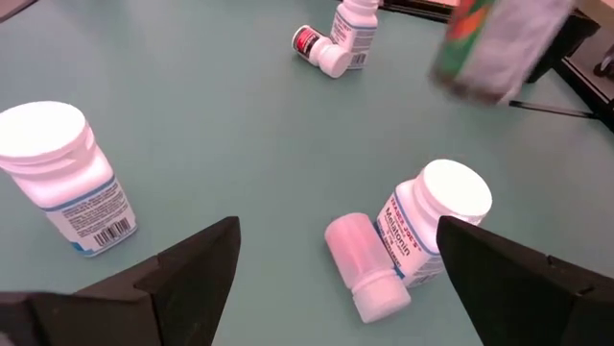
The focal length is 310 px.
Q1. In a nearest-first ordering of the white-capped bottle seen at [355, 23] and the white bottle seen at [54, 161] by distance from the camera, would placing the white bottle seen at [54, 161] second be correct or wrong?
A1. Wrong.

Q2. If the photo is rotated 180 degrees, on which side of the white bottle seen at [54, 161] does the white-capped bottle seen at [355, 23] appear, right or left?
A2. Left.

Q3. If this photo were mirrored left to right, would the white bottle seen at [54, 161] end up on the left half?
A3. No.

Q4. If you crop this photo a little at a time from the top edge, which of the white bottle seen at [54, 161] or the white-capped bottle seen at [355, 23] gets cut off first?
A4. The white-capped bottle.

